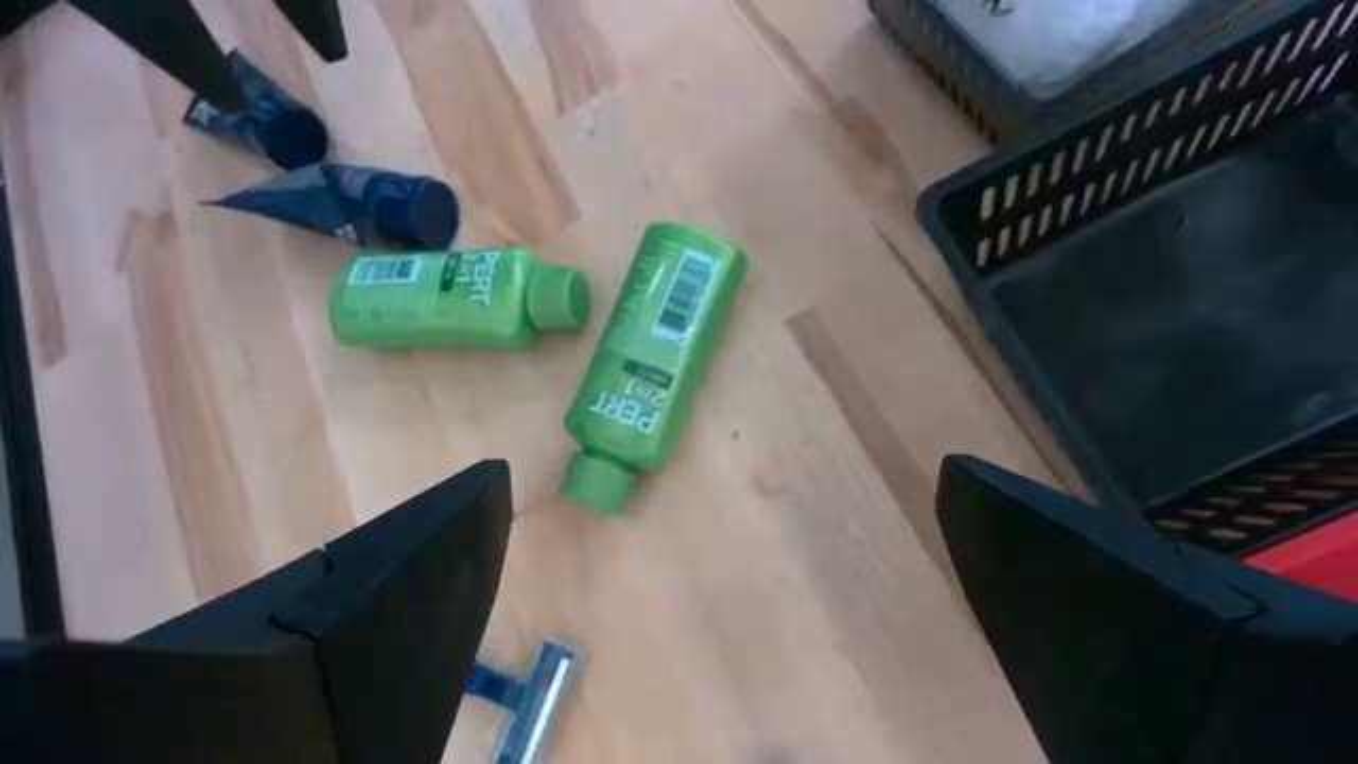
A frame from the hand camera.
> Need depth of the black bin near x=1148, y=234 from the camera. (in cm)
21
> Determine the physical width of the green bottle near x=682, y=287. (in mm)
35
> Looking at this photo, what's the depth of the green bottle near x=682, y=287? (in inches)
9
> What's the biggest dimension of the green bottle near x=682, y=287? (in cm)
10
